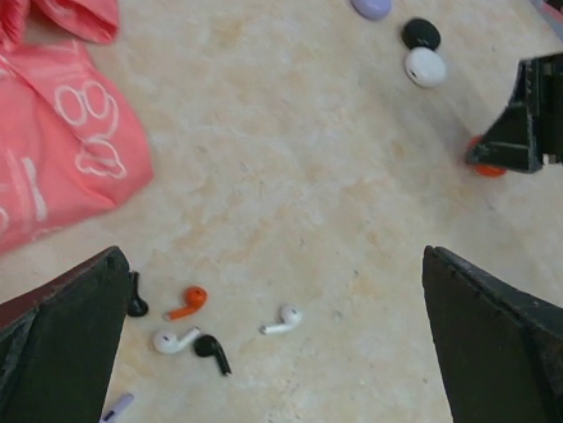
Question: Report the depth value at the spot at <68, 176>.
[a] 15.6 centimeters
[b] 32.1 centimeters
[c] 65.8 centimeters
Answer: [b]

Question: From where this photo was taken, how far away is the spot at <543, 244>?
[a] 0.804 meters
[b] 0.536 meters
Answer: [b]

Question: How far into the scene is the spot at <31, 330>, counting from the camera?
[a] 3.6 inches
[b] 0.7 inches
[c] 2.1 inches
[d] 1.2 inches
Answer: [a]

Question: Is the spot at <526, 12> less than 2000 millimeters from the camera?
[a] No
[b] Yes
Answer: [b]

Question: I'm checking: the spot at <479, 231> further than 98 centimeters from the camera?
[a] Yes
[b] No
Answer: [b]

